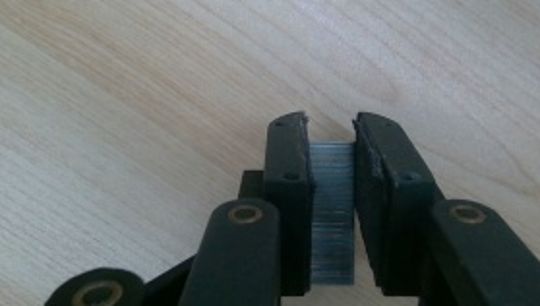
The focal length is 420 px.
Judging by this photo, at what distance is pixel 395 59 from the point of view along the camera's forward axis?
11.7 cm

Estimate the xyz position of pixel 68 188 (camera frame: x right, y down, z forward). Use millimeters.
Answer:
(-57, 10, 124)

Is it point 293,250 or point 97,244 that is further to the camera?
point 97,244

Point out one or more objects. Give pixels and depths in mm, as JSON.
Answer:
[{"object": "silvery staple strip", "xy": [333, 219], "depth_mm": 96}]

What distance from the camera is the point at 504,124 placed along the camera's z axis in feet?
0.381

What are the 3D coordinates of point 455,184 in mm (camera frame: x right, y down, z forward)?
(53, 9, 118)

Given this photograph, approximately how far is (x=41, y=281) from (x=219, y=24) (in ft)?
0.293

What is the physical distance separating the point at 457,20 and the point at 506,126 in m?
0.034

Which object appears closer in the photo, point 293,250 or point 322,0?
point 293,250

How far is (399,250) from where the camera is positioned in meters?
0.077

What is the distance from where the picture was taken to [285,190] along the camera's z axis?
0.076 meters

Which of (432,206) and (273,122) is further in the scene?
(273,122)

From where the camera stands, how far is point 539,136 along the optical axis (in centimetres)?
11.6

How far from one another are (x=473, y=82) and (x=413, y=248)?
0.206 feet

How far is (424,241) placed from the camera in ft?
0.245

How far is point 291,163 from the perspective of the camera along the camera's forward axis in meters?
0.080

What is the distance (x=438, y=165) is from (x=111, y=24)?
0.102m

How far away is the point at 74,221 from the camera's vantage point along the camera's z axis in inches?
4.90
